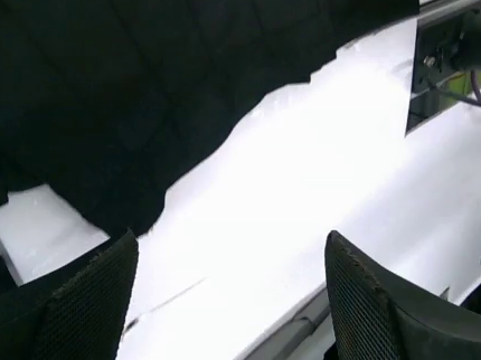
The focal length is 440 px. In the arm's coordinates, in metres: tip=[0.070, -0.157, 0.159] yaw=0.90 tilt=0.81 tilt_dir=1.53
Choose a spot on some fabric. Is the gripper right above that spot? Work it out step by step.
Fabric: at (81, 53)
Going straight down, the gripper lands at: (79, 135)
Gap right in the picture: about 0.008 m
Gap up in the picture: about 0.043 m
Picture right, in the arm's axes = (cos(yaw), sin(yaw)) = (cos(0.90), sin(0.90)) = (0.622, 0.783)
Picture up, in the arm's axes = (-sin(yaw), cos(yaw)) = (-0.783, 0.622)
Move = gap right * picture right + gap up * picture up = 0.008 * (0.622, 0.783) + 0.043 * (-0.783, 0.622) = (-0.029, 0.033) m
New position = tip + move = (0.070, -0.157) + (-0.029, 0.033) = (0.041, -0.124) m
Distance to move = sqrt((-0.029)^2 + 0.033^2) = 0.044 m
Lined up (within 0.02 m)? 0.044 >= 0.02, so no
